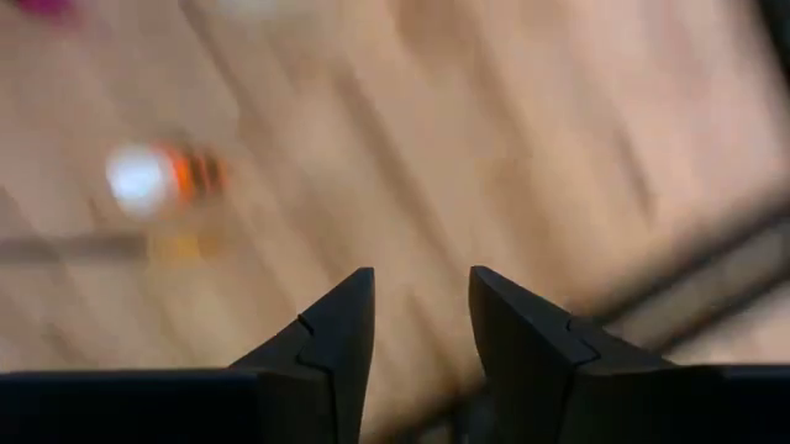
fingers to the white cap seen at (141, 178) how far 17.8cm
